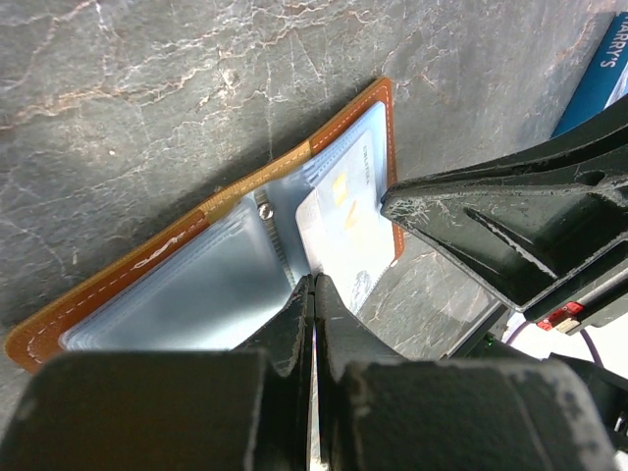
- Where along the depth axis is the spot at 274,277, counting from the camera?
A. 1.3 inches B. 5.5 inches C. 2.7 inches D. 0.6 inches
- B
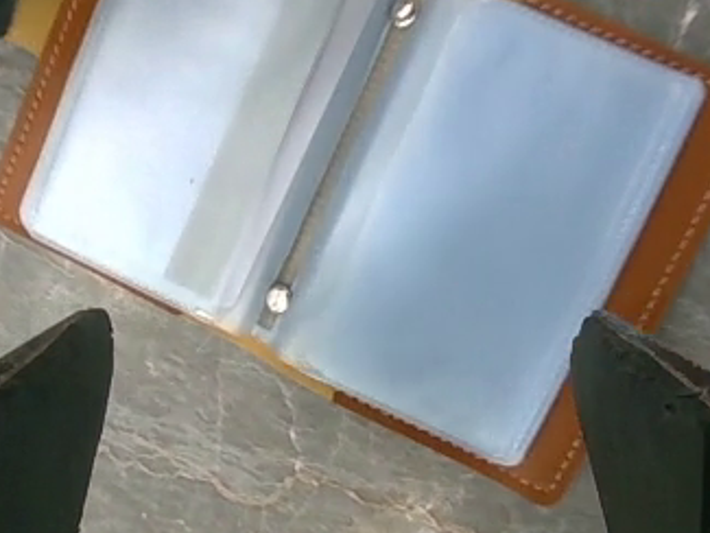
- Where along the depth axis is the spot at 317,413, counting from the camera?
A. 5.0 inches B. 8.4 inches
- B
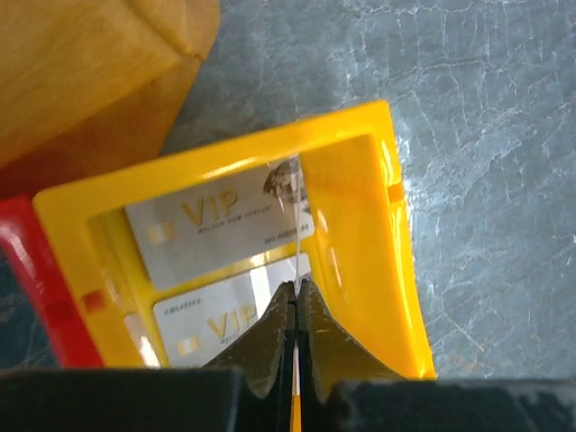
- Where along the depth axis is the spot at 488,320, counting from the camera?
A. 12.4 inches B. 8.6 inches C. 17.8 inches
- A
